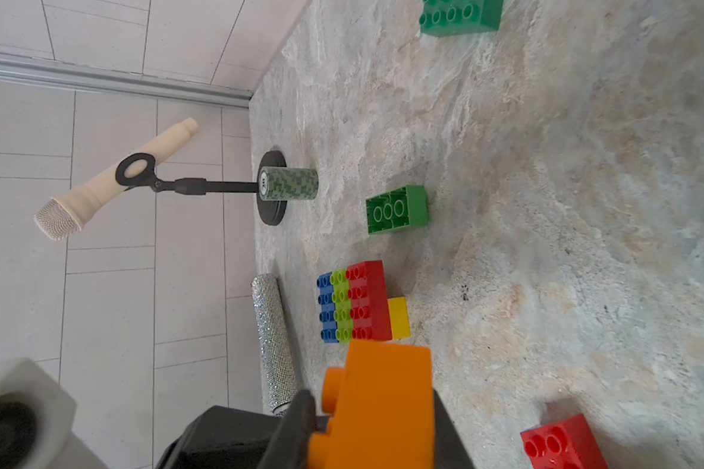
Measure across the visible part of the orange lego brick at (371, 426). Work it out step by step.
Actual size ≈ 2.1 cm
Edge pixels: (327, 426), (434, 426)
Size in the image = 434 − 327 = 107 px
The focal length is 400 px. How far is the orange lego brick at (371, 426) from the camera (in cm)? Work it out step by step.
Distance from the camera = focal length × actual size / size in the image = 400 × 2.1 / 107 = 7.9 cm
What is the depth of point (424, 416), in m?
0.08
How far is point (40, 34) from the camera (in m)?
0.61
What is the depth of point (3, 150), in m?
0.65
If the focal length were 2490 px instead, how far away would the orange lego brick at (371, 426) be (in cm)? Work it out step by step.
Distance from the camera = focal length × actual size / size in the image = 2490 × 2.1 / 107 = 48.9 cm
